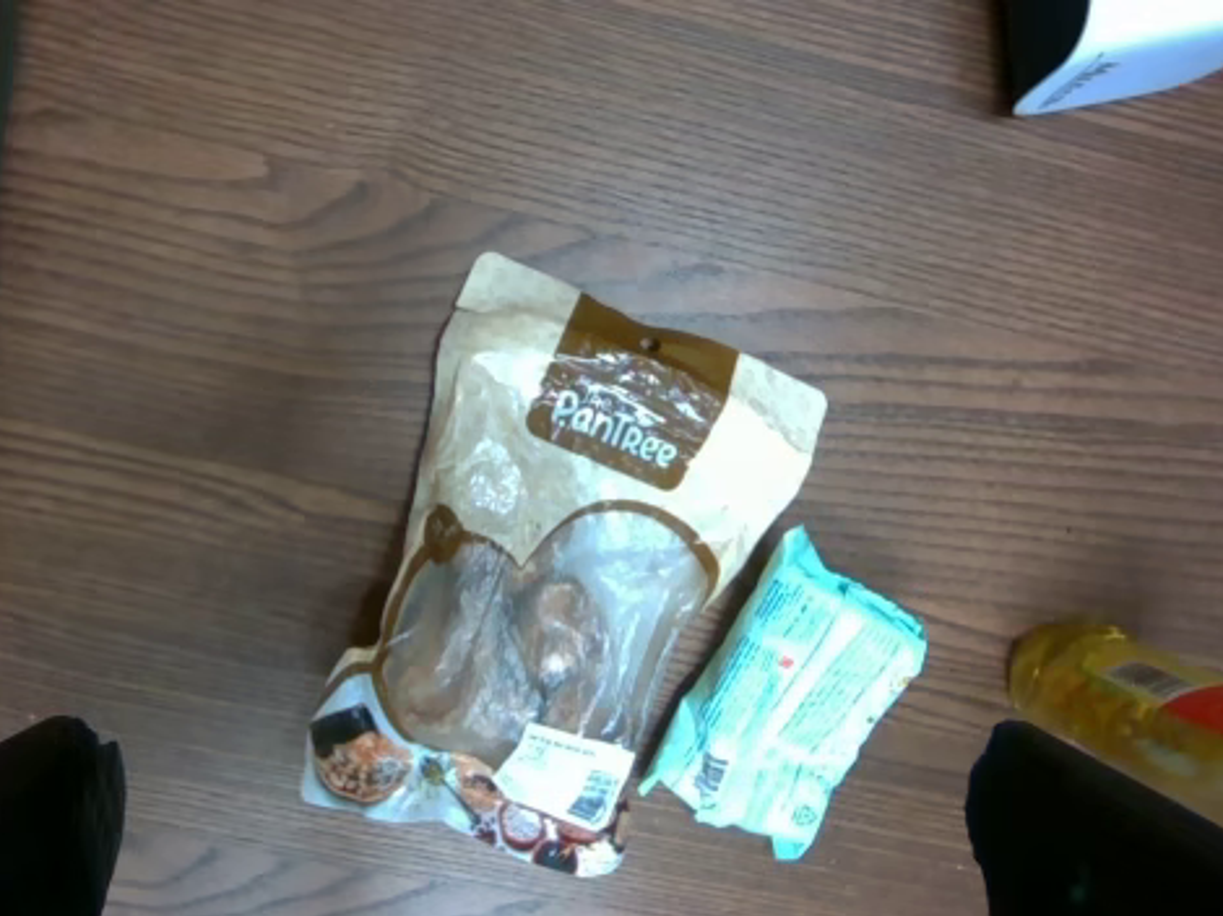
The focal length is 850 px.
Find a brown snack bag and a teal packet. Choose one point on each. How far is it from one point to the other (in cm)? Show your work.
Brown snack bag: at (620, 438), depth ≈ 33.7 cm
Teal packet: at (810, 672), depth ≈ 33.9 cm
Difference in the image plane ≈ 12.1 cm
Depth difference = 33.9 − 33.7 = 0.2 cm
Distance = √(difference in the image plane² + depth difference²) = √(12.1² + 0.2²) = 12.1 cm
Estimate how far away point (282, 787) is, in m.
0.357
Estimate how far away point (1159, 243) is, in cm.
36.3
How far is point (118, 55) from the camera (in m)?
0.325
